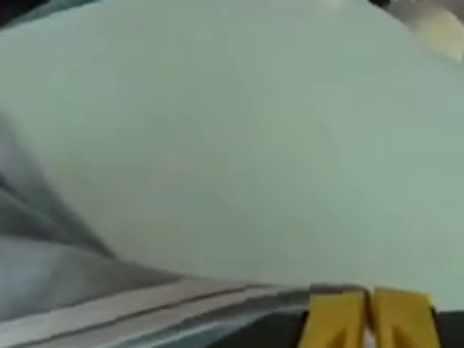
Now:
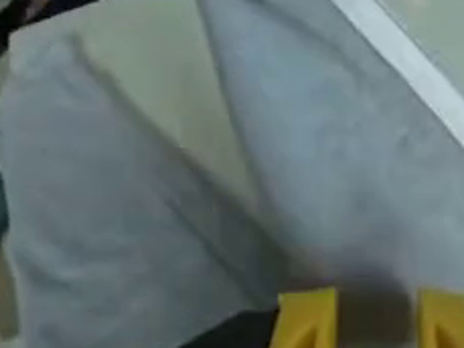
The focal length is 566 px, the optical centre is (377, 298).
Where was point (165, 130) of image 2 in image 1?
[69, 184]
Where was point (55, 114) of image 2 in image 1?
out of view
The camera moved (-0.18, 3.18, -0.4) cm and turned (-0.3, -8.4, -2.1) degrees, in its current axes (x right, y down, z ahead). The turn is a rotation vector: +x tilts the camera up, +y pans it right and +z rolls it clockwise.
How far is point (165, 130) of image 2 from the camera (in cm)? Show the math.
In image 1: (69, 184)
Lens distortion: too large to triangulate
Depth ≈ 35.6 cm
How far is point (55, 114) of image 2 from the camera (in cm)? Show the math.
In image 1: out of view, so can't triangulate
Depth ≈ 36.7 cm
